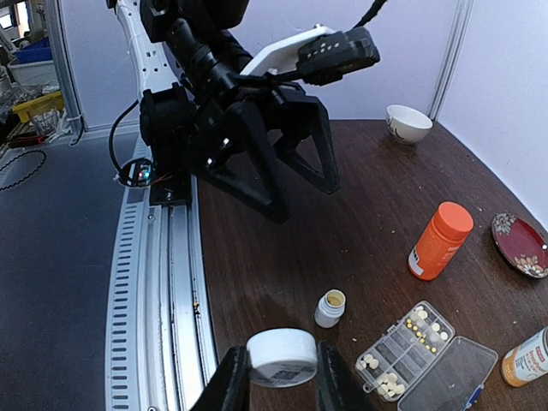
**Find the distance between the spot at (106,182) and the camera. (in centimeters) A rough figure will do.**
46 centimeters

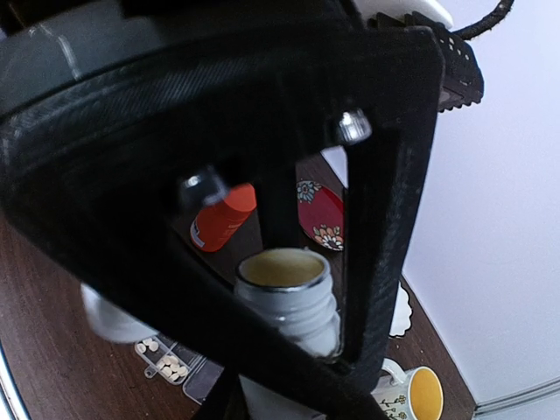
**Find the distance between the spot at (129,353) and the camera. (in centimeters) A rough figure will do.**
26 centimeters

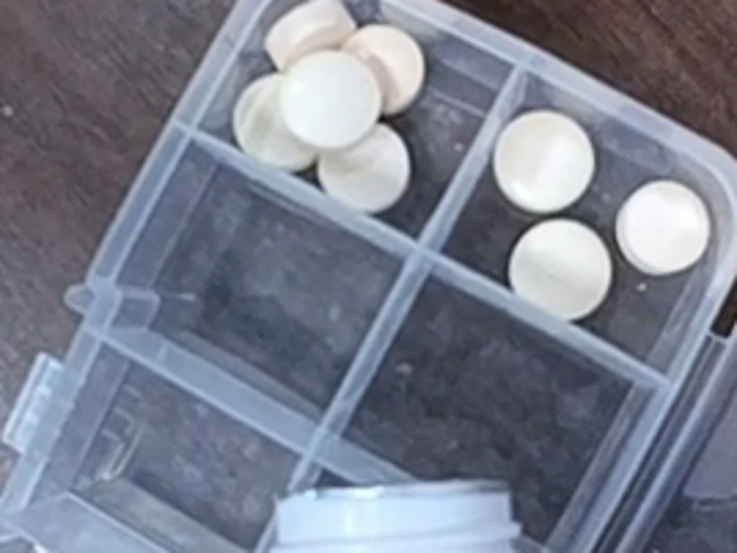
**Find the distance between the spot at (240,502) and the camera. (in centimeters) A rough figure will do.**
12 centimeters

